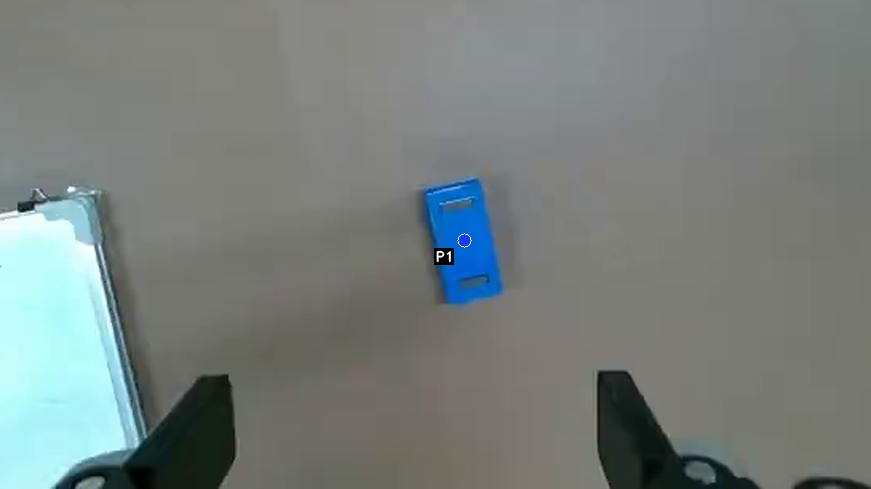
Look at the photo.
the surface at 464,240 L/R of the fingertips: Right
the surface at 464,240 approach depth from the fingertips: 15.7 in
